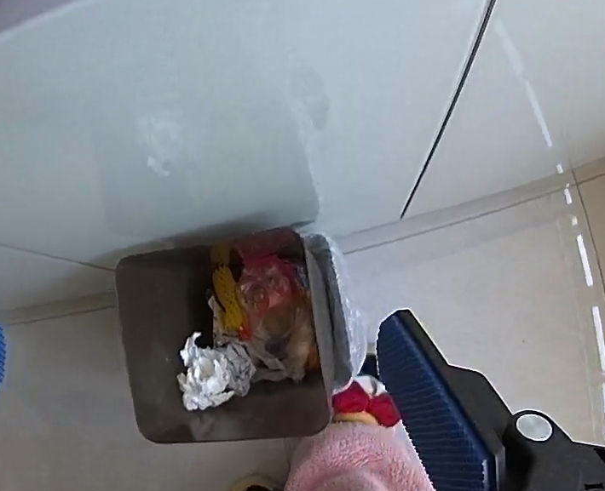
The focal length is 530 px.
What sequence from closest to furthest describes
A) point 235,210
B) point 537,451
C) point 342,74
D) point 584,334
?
1. point 537,451
2. point 342,74
3. point 235,210
4. point 584,334

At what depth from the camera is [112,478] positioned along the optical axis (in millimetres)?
819

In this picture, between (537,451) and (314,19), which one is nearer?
(537,451)

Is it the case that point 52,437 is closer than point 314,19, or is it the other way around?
point 314,19

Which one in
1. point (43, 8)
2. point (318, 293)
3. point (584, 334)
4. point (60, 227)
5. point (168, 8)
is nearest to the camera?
point (43, 8)

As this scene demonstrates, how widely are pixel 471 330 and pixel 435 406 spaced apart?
0.759 m

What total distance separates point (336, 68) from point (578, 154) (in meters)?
0.600

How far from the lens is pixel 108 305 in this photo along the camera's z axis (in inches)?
33.75

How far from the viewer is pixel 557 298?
0.793 m

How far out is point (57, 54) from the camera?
0.160m

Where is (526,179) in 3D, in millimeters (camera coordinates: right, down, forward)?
(347, -89, 751)

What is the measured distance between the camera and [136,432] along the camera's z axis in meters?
0.825

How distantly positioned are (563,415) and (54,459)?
88.7cm

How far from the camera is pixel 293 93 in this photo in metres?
0.252

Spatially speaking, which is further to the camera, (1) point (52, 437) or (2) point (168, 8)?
(1) point (52, 437)

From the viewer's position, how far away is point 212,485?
808mm

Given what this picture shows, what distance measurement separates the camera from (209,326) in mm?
658

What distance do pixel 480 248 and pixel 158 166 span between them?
0.634 meters

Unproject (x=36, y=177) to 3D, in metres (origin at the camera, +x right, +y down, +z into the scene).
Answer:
(-0.150, -0.037, 0.269)

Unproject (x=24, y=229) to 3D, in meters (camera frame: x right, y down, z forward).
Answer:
(-0.211, -0.009, 0.362)

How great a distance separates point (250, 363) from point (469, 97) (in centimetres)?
40.0

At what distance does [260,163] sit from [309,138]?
0.044 metres

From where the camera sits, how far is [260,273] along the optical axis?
0.621 metres
